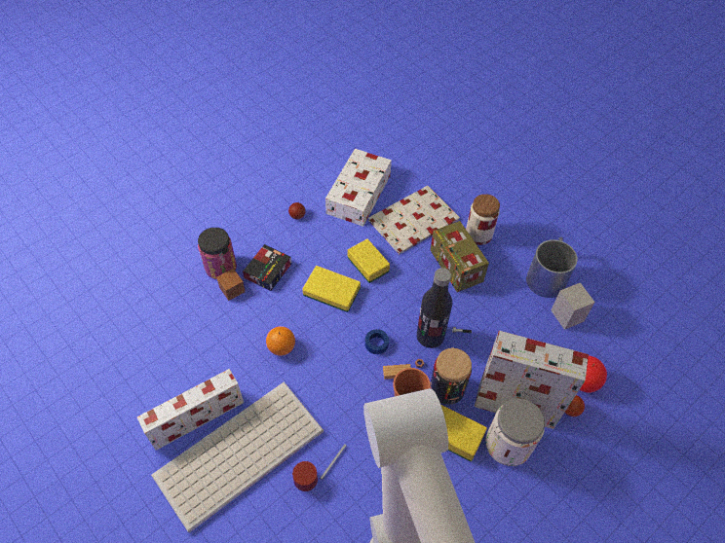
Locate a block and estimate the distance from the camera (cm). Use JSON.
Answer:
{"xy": [572, 306], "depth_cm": 141.9}

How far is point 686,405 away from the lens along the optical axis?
138.5cm

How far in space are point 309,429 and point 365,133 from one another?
825 mm

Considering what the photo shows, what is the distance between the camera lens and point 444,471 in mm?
839

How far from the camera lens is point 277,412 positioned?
134.6cm

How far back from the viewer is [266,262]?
1.529 metres

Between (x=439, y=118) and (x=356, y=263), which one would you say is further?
(x=439, y=118)

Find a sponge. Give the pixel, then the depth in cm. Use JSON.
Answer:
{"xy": [463, 434], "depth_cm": 130.3}

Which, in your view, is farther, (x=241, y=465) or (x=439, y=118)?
(x=439, y=118)

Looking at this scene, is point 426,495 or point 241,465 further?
point 241,465

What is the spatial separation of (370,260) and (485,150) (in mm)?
479

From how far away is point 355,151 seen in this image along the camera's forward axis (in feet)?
5.531

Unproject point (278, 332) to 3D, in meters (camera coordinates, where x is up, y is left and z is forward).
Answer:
(-0.123, 0.171, 1.400)

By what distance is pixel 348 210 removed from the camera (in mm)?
1601

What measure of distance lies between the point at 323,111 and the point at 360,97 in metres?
0.113

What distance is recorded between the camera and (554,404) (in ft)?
4.157

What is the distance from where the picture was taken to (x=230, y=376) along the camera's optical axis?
4.284 feet

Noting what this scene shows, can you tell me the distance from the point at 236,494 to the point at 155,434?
18.5 cm

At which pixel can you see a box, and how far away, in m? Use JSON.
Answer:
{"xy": [358, 187], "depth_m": 1.620}

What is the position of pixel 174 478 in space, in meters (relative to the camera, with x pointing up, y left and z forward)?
(-0.380, 0.345, 1.267)
